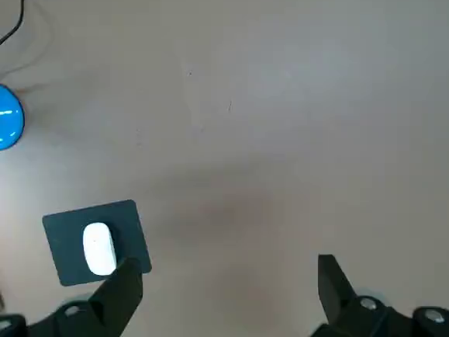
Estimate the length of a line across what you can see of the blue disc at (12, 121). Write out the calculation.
True size ≈ 10.7 cm
Endpoints: (12, 92), (12, 145)
Apparent size = 145 − 92 = 53 px
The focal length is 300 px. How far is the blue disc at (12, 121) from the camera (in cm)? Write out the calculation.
Depth = focal length × true size ÷ apparent size = 300 × 10.7 ÷ 53 = 60.6 cm
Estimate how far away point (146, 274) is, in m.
0.64
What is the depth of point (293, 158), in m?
0.59
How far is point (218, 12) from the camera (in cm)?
56.0
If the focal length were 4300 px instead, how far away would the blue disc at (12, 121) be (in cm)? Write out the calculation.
Depth = focal length × true size ÷ apparent size = 4300 × 10.7 ÷ 53 = 868.1 cm
